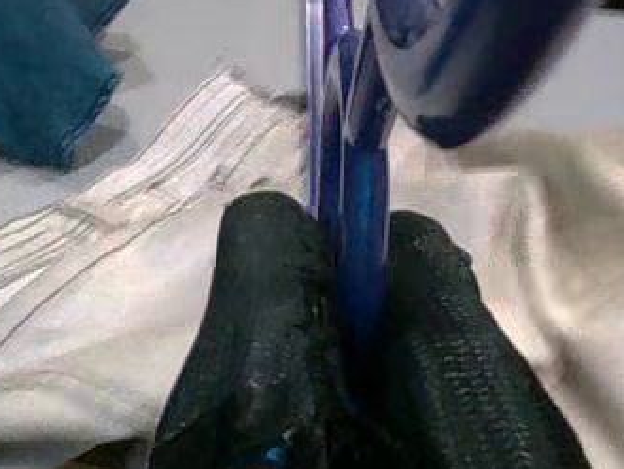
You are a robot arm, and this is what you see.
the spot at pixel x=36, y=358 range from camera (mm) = 271
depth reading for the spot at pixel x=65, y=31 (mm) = 466
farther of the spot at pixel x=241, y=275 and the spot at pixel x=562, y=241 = spot at pixel x=562, y=241
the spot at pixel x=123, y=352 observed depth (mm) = 251
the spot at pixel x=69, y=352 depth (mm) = 265
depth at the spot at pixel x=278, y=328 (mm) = 67
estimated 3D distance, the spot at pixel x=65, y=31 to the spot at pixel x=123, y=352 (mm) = 287
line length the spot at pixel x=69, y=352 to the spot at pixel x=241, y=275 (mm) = 210
